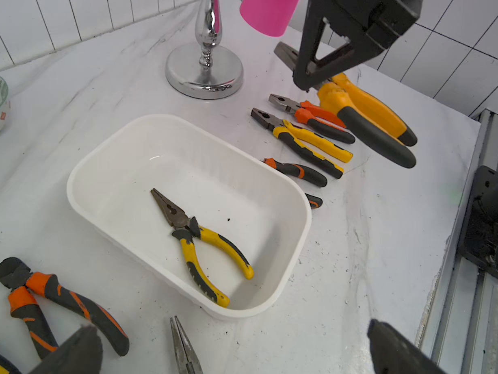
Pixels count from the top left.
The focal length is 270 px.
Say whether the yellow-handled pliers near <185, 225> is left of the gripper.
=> yes
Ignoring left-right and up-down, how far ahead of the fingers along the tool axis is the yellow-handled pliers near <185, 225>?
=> roughly 19.9 centimetres
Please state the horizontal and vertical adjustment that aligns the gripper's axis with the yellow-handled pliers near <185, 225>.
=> left by 4.8 centimetres, down by 10.0 centimetres
